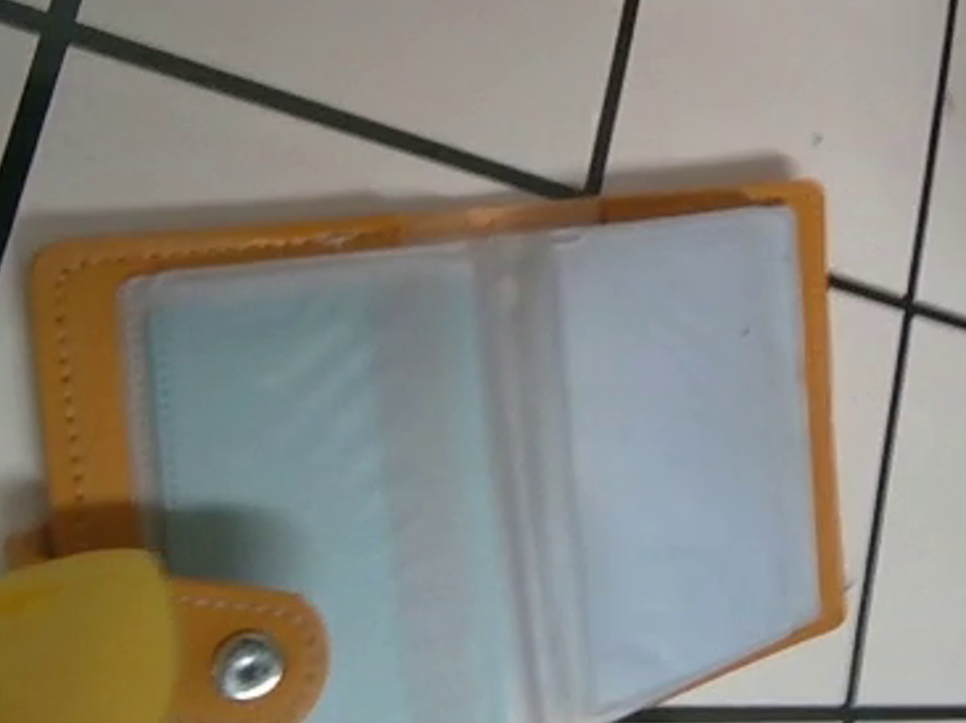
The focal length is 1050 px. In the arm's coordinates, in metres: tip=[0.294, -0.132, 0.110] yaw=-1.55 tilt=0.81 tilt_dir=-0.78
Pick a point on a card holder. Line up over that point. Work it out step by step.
Card holder: at (523, 439)
Where the gripper would land: (292, 466)
Error right in the image ≈ 0.042 m
Error up in the image ≈ 0.001 m
Image right, in the arm's axes = (cos(yaw), sin(yaw)) = (cos(-1.55), sin(-1.55)) = (0.021, -1.000)
Image up, in the arm's axes = (-sin(yaw), cos(yaw)) = (1.000, 0.021)
Move = error right × image right + error up × image up = 0.042 × (0.021, -1.000) + 0.001 × (1.000, 0.021) = (0.002, -0.042) m
Goal = tip + move = (0.294, -0.132) + (0.002, -0.042) = (0.296, -0.174) m
Length of the move = √(0.002² + (-0.042)²) = 0.042 m
Lined up already (within 0.02 m)? 0.042 ≥ 0.02, so no
